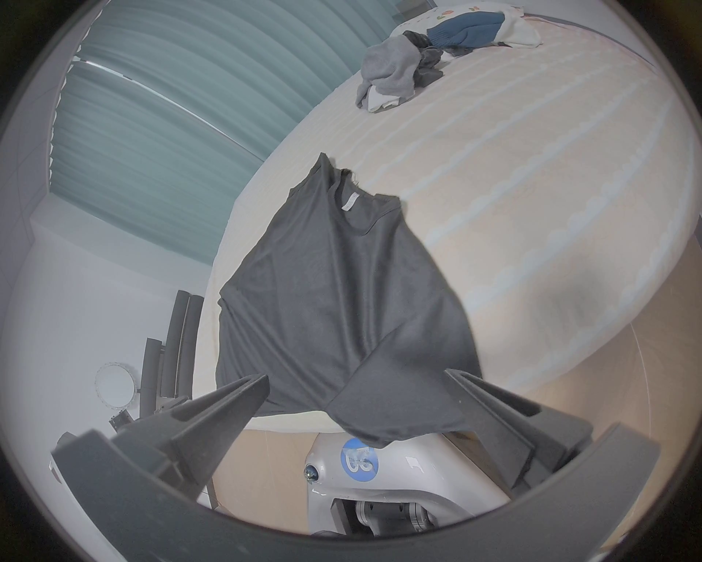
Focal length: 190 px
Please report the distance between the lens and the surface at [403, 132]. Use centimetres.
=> ~27.1 centimetres.
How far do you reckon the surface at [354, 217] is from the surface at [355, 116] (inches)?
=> ~15.6 inches.
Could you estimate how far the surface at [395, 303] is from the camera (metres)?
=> ~0.185 metres.
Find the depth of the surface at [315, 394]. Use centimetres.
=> ~21.1 centimetres.
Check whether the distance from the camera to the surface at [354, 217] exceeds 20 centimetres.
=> Yes.
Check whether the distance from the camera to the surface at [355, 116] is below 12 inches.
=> No.
